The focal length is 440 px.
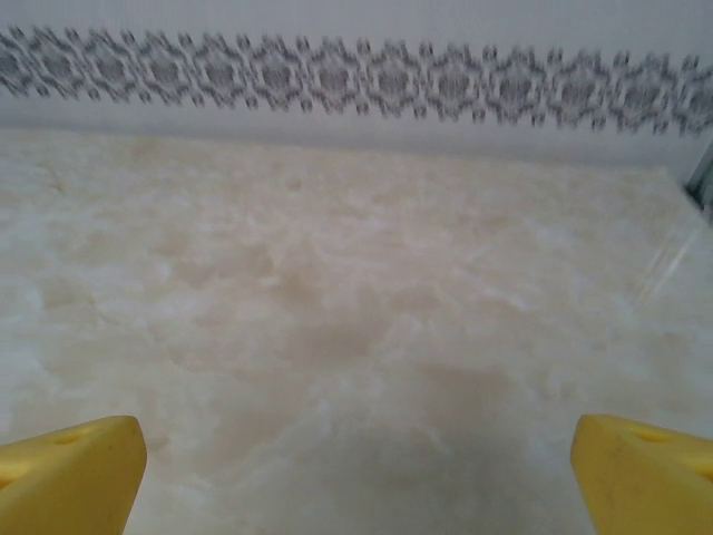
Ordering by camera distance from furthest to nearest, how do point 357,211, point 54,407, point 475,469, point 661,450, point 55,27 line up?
point 55,27, point 357,211, point 54,407, point 475,469, point 661,450

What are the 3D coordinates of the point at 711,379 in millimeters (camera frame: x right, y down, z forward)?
(209, 63, 255)

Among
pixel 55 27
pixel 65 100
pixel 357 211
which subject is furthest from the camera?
pixel 65 100

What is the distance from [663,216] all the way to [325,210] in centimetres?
29.8

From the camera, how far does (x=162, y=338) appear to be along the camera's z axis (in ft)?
0.900

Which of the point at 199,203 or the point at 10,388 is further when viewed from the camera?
the point at 199,203

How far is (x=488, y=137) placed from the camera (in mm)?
460

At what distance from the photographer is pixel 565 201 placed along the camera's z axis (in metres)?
0.400

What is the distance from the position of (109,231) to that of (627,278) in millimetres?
407

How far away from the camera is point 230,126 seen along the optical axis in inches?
19.04

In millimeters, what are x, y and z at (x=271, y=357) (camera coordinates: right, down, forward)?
(-52, 51, 265)

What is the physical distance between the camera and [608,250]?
1.137 feet

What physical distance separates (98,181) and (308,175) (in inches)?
7.90

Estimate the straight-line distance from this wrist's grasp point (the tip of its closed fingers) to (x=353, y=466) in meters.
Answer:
0.136

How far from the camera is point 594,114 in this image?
0.431 m

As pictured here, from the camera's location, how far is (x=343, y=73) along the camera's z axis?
1.427 ft

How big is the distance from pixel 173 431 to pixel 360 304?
0.136 meters

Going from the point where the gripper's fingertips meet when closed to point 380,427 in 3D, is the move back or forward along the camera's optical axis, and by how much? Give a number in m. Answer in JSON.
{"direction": "forward", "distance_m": 0.138}

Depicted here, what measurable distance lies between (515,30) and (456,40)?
0.053 metres

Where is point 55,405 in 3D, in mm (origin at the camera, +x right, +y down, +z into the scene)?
(-165, 73, 238)

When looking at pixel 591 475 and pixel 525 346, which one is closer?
pixel 591 475

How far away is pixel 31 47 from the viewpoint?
17.82 inches

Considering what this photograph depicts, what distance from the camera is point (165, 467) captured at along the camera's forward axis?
21.3 centimetres

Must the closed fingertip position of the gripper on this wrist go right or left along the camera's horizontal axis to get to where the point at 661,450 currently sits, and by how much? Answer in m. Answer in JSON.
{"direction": "right", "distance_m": 0.051}

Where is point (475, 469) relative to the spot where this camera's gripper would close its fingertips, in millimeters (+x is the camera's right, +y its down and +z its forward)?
(58, 62, 121)

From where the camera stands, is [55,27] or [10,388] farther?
[55,27]

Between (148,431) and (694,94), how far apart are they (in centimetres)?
52.8
